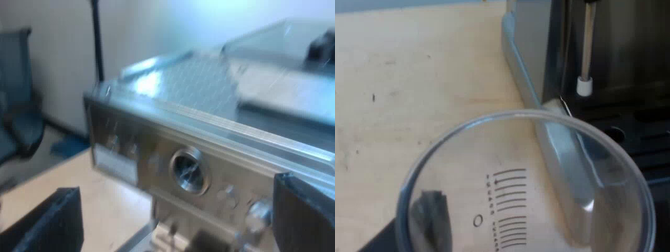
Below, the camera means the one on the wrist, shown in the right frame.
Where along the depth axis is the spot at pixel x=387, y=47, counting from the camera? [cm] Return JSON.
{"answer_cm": 51.9}
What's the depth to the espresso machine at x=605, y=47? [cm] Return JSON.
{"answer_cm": 33.4}
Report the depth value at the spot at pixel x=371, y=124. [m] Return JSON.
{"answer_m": 0.418}
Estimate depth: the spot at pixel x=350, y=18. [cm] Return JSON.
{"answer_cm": 56.9}
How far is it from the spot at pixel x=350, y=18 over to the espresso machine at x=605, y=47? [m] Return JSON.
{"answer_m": 0.401}
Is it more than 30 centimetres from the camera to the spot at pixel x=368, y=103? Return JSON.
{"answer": true}
